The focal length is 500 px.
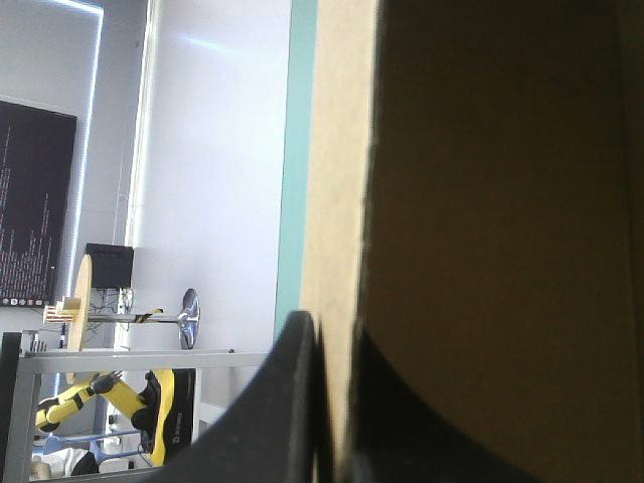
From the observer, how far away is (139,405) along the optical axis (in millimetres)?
2403

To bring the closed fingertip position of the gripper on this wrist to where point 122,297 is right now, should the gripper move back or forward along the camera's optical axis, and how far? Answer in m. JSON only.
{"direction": "forward", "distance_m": 3.298}

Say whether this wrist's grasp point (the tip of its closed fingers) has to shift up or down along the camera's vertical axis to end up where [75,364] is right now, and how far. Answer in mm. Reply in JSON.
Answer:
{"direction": "down", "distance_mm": 347}

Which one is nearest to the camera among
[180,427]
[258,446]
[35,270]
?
[258,446]

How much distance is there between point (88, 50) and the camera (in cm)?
369.1

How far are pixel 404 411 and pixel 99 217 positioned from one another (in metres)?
3.829

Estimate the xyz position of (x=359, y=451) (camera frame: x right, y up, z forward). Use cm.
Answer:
(0.5, -3.0, 6.4)

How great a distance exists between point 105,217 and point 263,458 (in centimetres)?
384.0

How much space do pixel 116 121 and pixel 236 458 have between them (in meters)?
4.017

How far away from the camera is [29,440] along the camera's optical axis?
1.113 meters

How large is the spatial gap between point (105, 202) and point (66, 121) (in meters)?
0.620

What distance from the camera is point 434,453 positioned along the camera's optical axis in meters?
0.063

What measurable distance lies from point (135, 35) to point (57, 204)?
4.738ft

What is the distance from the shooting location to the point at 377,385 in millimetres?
83

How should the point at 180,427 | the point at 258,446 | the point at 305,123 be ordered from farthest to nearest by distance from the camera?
the point at 180,427
the point at 305,123
the point at 258,446

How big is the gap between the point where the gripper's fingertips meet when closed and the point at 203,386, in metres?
2.353

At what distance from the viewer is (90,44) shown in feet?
12.141

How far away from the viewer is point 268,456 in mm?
63

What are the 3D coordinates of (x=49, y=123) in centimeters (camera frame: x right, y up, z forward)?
(-185.0, 64.7, 346.9)

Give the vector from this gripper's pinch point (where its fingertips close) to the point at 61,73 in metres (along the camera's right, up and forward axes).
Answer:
(-1.823, 1.049, 3.457)

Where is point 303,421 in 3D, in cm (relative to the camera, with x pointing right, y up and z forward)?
(-0.2, -3.0, 7.4)

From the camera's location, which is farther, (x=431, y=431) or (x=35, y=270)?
(x=35, y=270)

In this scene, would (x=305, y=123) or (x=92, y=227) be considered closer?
(x=305, y=123)

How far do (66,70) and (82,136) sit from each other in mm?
483

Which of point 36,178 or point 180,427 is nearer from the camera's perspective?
point 180,427

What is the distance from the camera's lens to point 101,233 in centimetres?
356.1

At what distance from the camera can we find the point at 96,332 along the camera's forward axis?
324.7 cm
